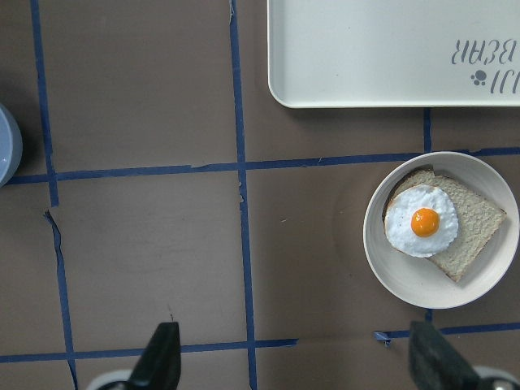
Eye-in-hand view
How far must you still advance to be level with the fried egg, in centimetres?
Answer:
around 29.9 cm
How much more forward travel do the fingers need to be level with the plate at (414, 279), in centimetres?
Answer:
around 32.7 cm
Along the gripper's axis, how far is the bread ahead of the jaws, in centimetres?
Answer:
around 31.6 cm
Which way is the fried egg from the fingertips, left or right, and how far, in centimetres?
Answer:
17.8 cm to the right
Where is the bread left-right relative to the gripper fingers, and how far, in centimetres?
Answer:
26.0 cm to the right
